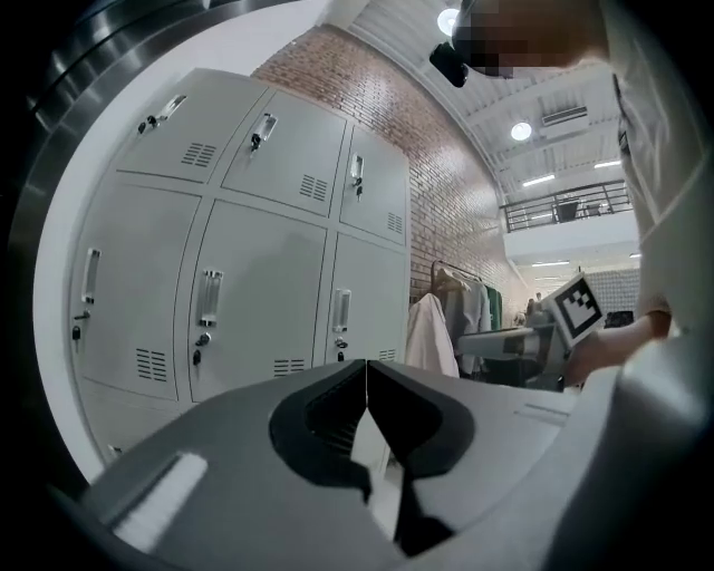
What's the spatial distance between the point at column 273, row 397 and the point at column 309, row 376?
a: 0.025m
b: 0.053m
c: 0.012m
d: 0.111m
a
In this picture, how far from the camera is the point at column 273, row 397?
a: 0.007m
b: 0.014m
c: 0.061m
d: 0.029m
c
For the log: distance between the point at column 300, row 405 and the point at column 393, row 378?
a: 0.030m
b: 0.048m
b
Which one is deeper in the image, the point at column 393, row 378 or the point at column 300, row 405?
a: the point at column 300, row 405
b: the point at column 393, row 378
b
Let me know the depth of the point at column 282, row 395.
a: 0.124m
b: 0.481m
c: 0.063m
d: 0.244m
c
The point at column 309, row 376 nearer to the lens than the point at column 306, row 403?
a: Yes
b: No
b
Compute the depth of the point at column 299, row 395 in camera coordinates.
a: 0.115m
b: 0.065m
b
